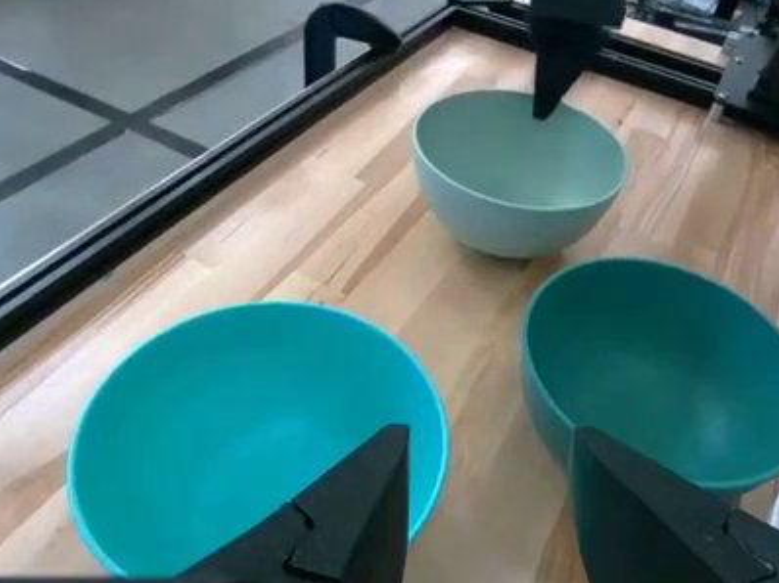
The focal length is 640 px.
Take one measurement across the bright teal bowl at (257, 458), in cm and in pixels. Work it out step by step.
True span ≈ 14.9 cm
Edges: (67, 457), (443, 407)
Span in pixels = sqrt((443 - 67)^2 + (457 - 407)^2) = 379 px
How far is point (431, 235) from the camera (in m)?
0.474
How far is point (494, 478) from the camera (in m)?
0.343
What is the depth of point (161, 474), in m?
0.282
